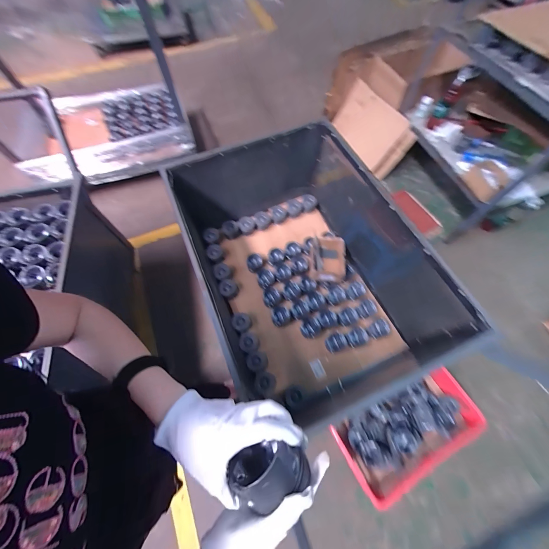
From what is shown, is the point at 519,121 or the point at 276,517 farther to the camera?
the point at 519,121

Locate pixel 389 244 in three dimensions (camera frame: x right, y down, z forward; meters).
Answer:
(0.558, -0.147, 1.210)

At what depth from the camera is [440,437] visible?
3.670 feet

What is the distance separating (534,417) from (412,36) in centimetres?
234.9

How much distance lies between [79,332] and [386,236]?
1226 mm

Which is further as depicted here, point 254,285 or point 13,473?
point 254,285

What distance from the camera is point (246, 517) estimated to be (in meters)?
0.302

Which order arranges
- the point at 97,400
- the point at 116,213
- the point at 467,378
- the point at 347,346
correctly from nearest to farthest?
1. the point at 97,400
2. the point at 347,346
3. the point at 467,378
4. the point at 116,213

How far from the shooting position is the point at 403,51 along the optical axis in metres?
1.647

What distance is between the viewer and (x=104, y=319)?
0.366m

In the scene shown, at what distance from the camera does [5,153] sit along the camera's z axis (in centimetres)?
126.8

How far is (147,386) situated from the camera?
12.67 inches

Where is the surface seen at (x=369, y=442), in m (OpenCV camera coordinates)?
(0.414, 0.733, 1.090)

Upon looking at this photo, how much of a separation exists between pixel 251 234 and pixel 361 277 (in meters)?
0.646

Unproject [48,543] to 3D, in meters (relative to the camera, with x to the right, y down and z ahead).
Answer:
(-0.189, 0.225, 0.209)

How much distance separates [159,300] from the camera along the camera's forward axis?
149.8 centimetres

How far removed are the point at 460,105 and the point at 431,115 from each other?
0.456 feet

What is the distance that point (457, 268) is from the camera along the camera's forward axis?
1.952m

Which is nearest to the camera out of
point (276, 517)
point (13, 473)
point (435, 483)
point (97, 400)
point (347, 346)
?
point (13, 473)

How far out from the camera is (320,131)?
1.161 m

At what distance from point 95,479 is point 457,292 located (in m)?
1.013

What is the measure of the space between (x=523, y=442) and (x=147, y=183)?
2617 millimetres
